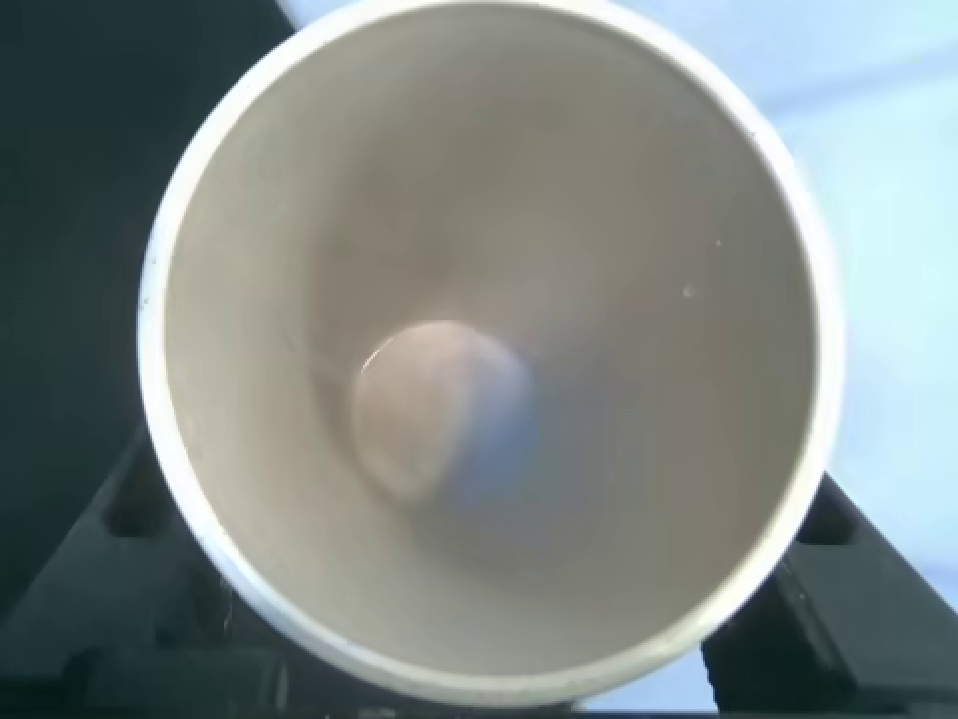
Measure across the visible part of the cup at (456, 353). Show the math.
Real size: about 7.4 cm
Edge pixels: (138, 353), (841, 353)
Size in pixels = 841 - 138 = 703 px
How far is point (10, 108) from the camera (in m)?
0.26
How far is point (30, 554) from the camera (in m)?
0.27
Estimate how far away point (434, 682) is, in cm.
6.2
